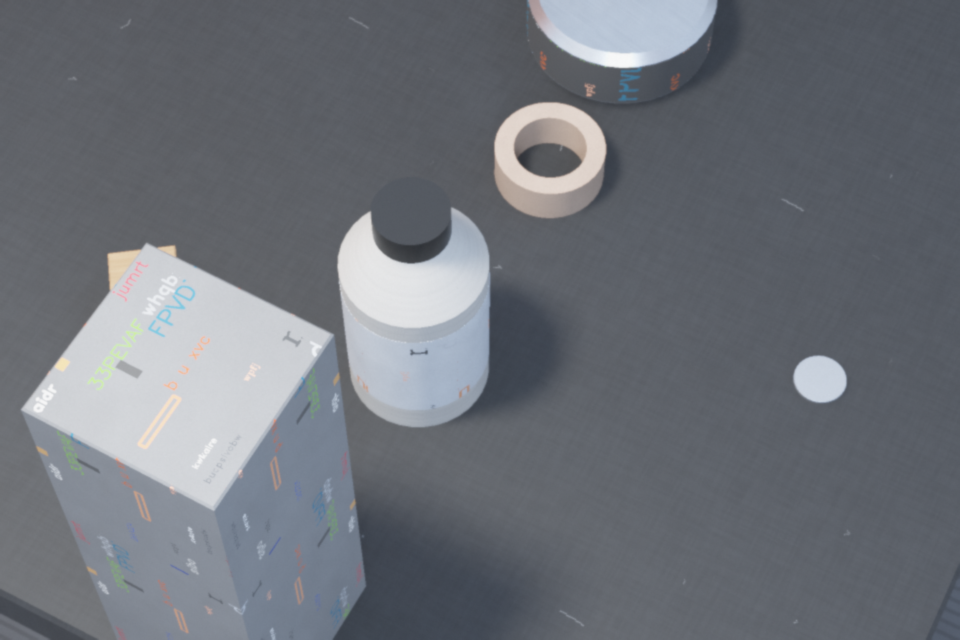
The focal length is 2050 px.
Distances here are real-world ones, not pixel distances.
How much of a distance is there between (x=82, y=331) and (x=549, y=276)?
28.9 cm

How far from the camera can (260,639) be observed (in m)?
0.707

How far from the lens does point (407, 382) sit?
2.658 ft

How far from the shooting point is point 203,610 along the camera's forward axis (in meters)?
0.694

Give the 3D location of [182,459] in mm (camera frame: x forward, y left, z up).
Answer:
(613, 89, -42)

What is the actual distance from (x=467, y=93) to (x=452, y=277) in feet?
0.594

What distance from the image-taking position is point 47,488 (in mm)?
829

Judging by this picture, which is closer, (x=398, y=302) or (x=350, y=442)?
(x=398, y=302)

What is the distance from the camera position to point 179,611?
71.0cm

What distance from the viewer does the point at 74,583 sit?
0.809 meters

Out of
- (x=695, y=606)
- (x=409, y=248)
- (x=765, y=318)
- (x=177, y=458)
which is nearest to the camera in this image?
(x=177, y=458)

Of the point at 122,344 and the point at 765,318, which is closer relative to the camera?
the point at 122,344

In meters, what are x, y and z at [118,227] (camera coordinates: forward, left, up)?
(0.893, 0.157, 0.040)

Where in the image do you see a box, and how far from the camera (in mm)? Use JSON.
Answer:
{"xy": [203, 461], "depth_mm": 612}

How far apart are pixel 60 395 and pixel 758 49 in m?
0.433

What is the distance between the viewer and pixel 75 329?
2.844 ft

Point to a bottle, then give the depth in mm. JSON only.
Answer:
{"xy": [416, 305], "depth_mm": 769}

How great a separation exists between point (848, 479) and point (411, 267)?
0.206 meters

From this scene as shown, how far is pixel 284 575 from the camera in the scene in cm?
69.9
